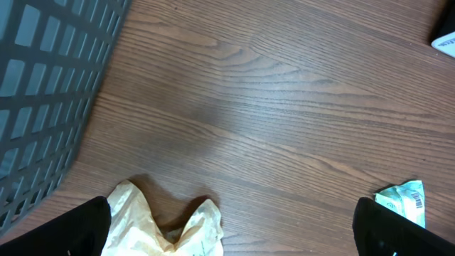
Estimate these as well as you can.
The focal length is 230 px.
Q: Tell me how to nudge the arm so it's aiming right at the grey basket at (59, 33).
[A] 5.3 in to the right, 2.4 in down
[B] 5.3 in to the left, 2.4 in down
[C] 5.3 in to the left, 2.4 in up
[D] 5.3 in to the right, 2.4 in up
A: C
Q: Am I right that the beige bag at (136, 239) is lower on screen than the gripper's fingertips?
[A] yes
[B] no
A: A
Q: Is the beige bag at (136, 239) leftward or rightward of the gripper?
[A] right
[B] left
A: B
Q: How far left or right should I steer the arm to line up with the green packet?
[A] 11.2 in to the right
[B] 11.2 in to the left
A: A
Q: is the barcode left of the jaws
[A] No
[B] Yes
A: A
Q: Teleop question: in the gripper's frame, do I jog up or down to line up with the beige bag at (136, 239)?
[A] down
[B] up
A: A
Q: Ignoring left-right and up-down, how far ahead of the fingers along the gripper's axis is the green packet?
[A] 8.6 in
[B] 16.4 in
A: A
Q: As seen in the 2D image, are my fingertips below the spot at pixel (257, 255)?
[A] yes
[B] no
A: B
